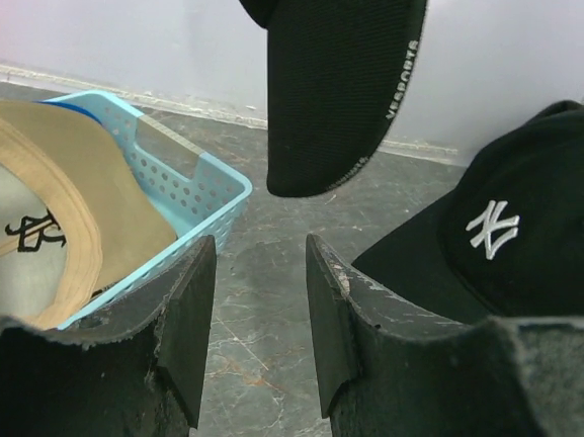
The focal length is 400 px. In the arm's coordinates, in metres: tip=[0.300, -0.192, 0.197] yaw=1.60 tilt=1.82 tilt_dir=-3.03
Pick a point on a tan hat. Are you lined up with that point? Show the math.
Tan hat: at (48, 219)
Going straight down, the gripper lands at: (260, 244)
Offset right in the picture ≈ -0.146 m
Offset up in the picture ≈ 0.152 m
Picture right, in the arm's axes = (cos(yaw), sin(yaw)) = (cos(1.60), sin(1.60)) = (-0.029, 1.000)
Picture up, in the arm's axes = (-sin(yaw), cos(yaw)) = (-1.000, -0.029)
Move = offset right * picture right + offset up * picture up = -0.146 * (-0.029, 1.000) + 0.152 * (-1.000, -0.029) = (-0.148, -0.150) m
Target = tip + move = (0.300, -0.192) + (-0.148, -0.150) = (0.152, -0.342) m
Distance to move = sqrt((-0.148)^2 + (-0.150)^2) = 0.211 m
Lined up (within 0.02 m)? 0.211 >= 0.02, so no
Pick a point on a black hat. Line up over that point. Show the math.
Black hat: at (497, 247)
Going straight down, the gripper lands at: (260, 244)
Offset right in the picture ≈ 0.164 m
Offset up in the picture ≈ 0.072 m
Picture right, in the arm's axes = (cos(yaw), sin(yaw)) = (cos(1.60), sin(1.60)) = (-0.029, 1.000)
Picture up, in the arm's axes = (-sin(yaw), cos(yaw)) = (-1.000, -0.029)
Move = offset right * picture right + offset up * picture up = 0.164 * (-0.029, 1.000) + 0.072 * (-1.000, -0.029) = (-0.077, 0.162) m
Target = tip + move = (0.300, -0.192) + (-0.077, 0.162) = (0.223, -0.030) m
Distance to move = sqrt((-0.077)^2 + 0.162^2) = 0.179 m
Lined up before the move (within 0.02 m)? 0.179 >= 0.02, so no
